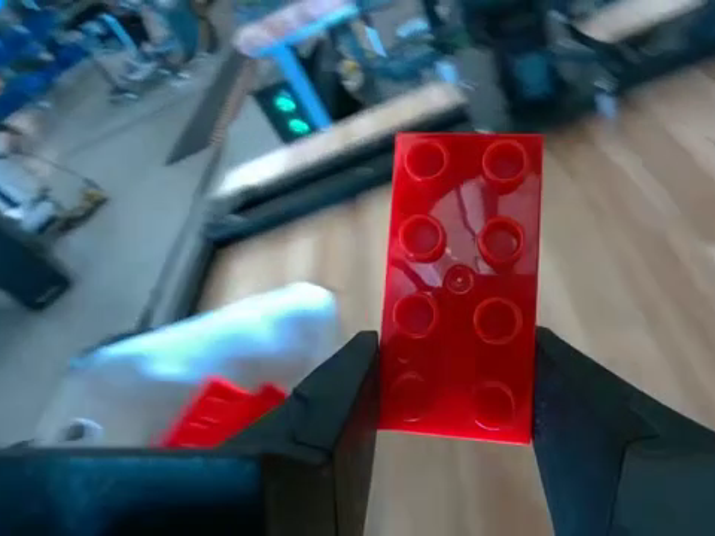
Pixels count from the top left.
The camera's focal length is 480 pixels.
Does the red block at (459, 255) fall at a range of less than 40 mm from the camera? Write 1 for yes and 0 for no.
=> 0
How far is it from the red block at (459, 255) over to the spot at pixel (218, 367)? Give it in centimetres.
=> 29.5
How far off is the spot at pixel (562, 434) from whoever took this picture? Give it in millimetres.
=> 76
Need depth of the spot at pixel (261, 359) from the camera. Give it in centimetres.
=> 34.8
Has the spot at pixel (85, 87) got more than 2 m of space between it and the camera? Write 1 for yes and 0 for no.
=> 1
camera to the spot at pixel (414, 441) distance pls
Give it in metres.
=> 0.279
